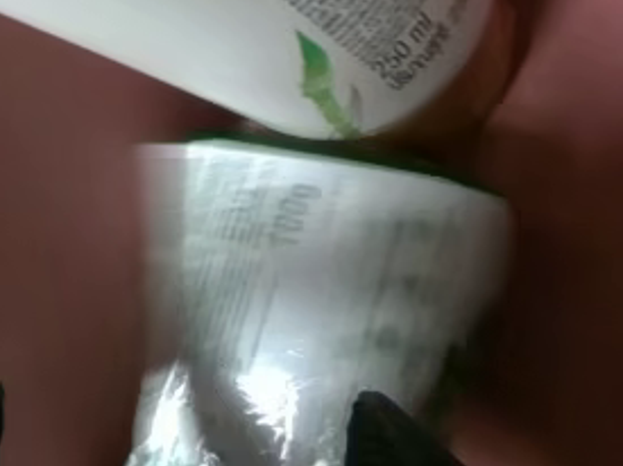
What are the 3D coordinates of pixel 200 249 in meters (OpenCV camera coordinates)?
(-0.019, 0.003, 0.123)

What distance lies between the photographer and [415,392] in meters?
0.115

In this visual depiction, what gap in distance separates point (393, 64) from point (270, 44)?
0.077 ft

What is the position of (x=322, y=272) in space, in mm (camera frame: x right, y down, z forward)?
(1, 6, 116)

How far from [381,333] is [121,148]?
5.2cm

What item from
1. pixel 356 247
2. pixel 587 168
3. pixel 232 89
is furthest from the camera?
pixel 587 168

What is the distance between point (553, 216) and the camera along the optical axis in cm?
13.6

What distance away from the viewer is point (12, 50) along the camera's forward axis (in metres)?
0.098

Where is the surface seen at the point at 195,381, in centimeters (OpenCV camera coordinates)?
(-1.9, 2.4, 11.9)

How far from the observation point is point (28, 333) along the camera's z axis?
0.362 feet

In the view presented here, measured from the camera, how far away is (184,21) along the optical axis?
74mm

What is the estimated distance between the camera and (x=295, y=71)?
0.093m

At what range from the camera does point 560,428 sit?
5.18 inches

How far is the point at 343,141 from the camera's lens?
0.120 m

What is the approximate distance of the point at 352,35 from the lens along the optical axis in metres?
0.091

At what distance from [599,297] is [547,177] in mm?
22

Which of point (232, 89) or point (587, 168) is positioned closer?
point (232, 89)

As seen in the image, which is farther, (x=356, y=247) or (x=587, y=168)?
(x=587, y=168)

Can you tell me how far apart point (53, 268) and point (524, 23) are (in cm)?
9.6

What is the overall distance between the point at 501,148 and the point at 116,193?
0.230 ft

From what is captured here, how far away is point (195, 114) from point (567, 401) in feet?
0.262

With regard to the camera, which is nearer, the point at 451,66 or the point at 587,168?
the point at 451,66

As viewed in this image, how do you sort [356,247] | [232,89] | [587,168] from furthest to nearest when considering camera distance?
1. [587,168]
2. [356,247]
3. [232,89]
